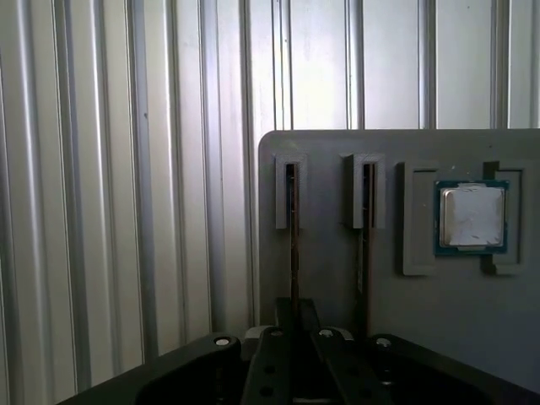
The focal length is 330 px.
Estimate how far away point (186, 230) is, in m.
0.185
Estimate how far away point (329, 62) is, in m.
0.179
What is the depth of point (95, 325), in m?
0.189
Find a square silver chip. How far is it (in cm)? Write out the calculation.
Pixel: (471, 219)
Opposite edges: (472, 183), (472, 248)
Span in the image = 248 − 183 = 65 px
Actual span ≈ 3.2 cm
Depth = focal length × actual span / span in the image = 330 × 3.2 / 65 = 16.2 cm
